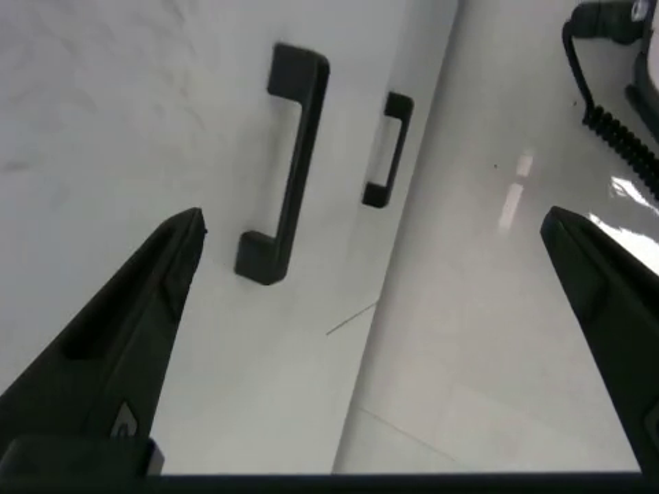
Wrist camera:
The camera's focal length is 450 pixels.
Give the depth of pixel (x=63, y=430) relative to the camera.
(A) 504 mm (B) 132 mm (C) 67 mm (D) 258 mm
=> C
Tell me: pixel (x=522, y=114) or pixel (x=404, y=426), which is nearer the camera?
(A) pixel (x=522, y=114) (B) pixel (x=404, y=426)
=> A
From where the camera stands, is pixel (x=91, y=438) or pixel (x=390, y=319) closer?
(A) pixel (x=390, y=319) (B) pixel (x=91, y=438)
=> B
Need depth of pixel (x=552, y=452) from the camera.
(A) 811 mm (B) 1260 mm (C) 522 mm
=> C
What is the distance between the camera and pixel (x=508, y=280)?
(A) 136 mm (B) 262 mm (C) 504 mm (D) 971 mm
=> C
